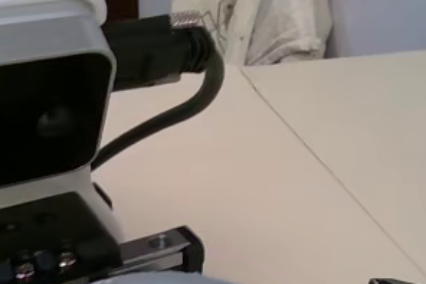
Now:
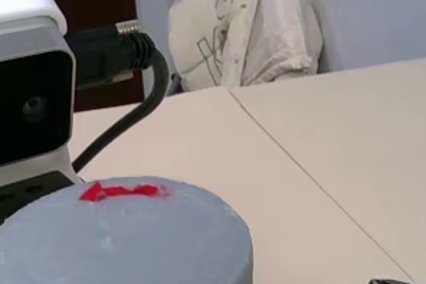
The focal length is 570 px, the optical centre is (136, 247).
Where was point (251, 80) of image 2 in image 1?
[255, 59]
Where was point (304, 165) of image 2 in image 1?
[320, 155]
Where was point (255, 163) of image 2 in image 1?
[268, 151]
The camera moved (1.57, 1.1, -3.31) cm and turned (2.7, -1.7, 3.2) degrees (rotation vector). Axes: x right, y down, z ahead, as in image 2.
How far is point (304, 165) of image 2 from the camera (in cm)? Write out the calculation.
Same point in image 1: (320, 155)
Lens distortion: small
Without the rotation = (320, 155) rotated by (-2.7, 1.7, -3.2) degrees = (333, 171)
Disparity in x = 333 - 304 = 29 px
Pixels from centre = 333 - 136 = 197 px
Depth = (focal length * move right - pixels from centre * move ahead) / disparity = (570 * 1.57 - 197 * (-3.31)) / 29 = (894.9 - (-652.07)) / 29 = 1546.97 / 29 = 53.3 cm
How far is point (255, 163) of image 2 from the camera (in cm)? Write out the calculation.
Same point in image 1: (268, 151)
Lens distortion: small
Without the rotation = (268, 151) rotated by (-2.7, 1.7, -3.2) degrees = (280, 170)
Disparity in x = 280 - 255 = 25 px
Pixels from centre = 280 - 136 = 144 px
Depth = (focal length * move right - pixels from centre * move ahead) / disparity = (570 * 1.57 - 144 * (-3.31)) / 25 = (894.9 - (-476.64)) / 25 = 1371.54 / 25 = 54.9 cm
